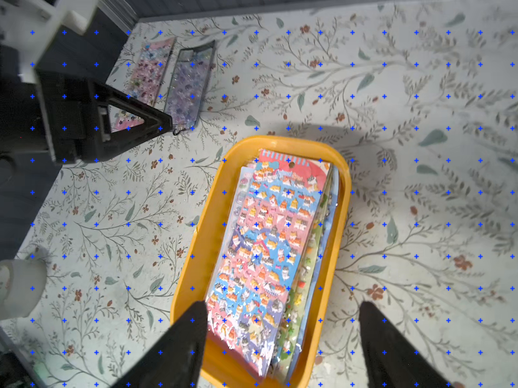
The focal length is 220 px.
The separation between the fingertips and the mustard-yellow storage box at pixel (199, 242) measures 19.3 centimeters.
